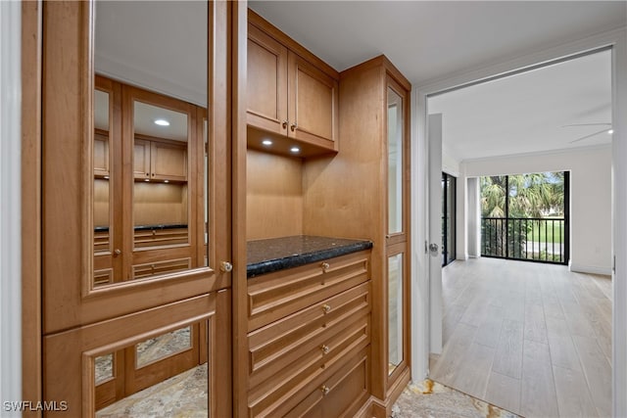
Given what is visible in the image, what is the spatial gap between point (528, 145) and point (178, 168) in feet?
19.3

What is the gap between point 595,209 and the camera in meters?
4.79

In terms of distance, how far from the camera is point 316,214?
6.37 ft

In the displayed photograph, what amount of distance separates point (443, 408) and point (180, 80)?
2.25 metres

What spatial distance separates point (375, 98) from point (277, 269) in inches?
47.8

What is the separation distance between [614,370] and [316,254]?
170 centimetres

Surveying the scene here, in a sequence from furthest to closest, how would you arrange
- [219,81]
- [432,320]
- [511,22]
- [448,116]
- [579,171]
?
1. [579,171]
2. [448,116]
3. [432,320]
4. [511,22]
5. [219,81]

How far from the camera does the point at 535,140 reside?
4328mm

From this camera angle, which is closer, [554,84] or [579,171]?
[554,84]

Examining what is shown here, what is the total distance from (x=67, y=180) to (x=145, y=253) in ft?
0.87

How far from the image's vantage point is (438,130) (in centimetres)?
232

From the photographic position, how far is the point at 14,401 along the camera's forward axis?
0.51 m

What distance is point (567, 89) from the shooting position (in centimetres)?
241

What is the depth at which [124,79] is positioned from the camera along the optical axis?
708mm

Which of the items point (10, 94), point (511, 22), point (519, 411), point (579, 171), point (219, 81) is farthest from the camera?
point (579, 171)

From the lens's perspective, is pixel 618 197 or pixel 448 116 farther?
pixel 448 116

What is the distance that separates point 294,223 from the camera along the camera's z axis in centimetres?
200

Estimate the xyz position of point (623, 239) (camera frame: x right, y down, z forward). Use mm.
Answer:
(1599, 157, 1332)

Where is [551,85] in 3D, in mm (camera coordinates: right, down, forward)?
(2156, -1120, 2344)

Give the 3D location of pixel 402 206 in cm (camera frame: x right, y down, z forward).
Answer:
(64, -2, 187)

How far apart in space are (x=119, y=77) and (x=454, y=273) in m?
5.43

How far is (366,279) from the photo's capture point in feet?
5.34

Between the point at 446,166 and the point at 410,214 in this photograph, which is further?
the point at 446,166
